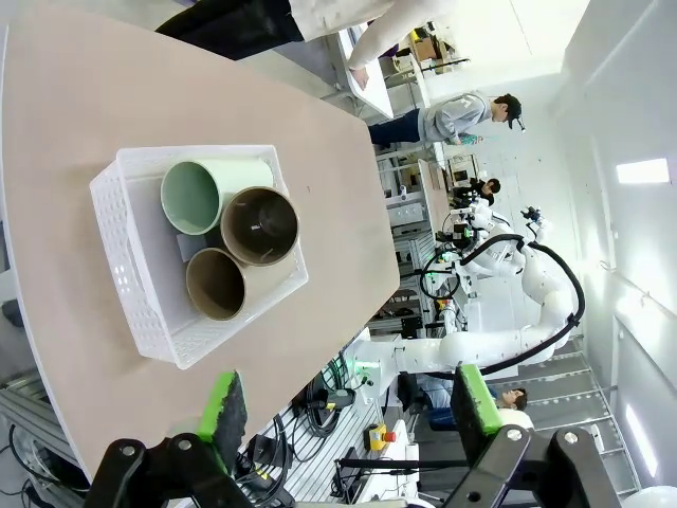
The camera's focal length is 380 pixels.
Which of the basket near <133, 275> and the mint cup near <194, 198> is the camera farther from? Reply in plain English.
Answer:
Measured from the camera, the farther of the basket near <133, 275> and the mint cup near <194, 198> is the mint cup.
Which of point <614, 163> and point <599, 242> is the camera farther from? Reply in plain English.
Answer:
Measured from the camera, the farther of point <614, 163> and point <599, 242> is point <599, 242>.
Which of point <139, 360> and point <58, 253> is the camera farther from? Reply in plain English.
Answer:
Measured from the camera, the farther of point <139, 360> and point <58, 253> is point <139, 360>.
